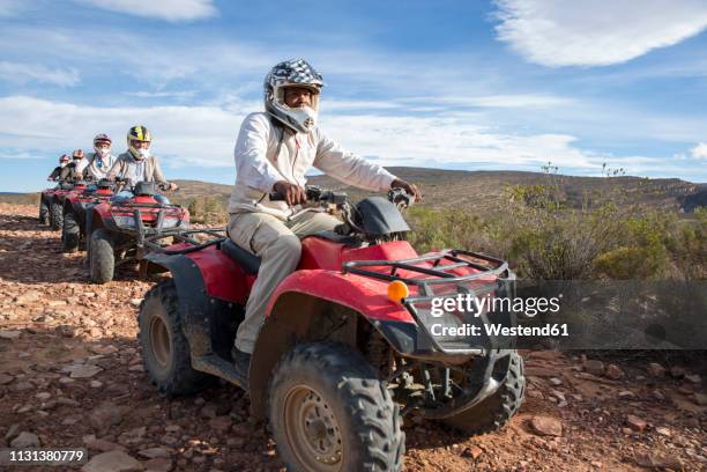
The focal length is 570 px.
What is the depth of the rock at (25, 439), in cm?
332.4
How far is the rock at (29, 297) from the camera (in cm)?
658.2
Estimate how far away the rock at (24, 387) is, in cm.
403.9
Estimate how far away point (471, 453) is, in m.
3.332
